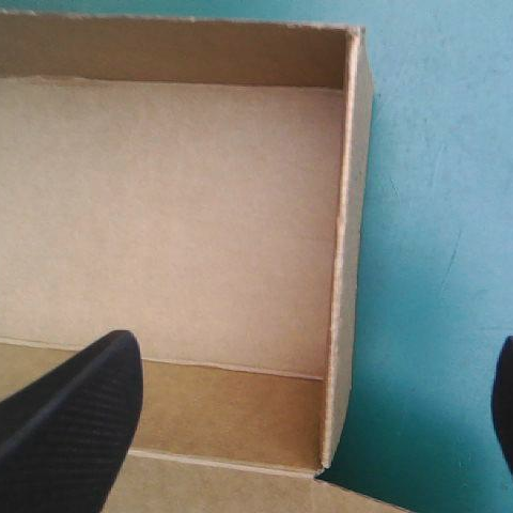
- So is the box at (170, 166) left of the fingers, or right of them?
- left
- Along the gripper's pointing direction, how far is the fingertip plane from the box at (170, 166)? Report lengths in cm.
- around 22.2 cm
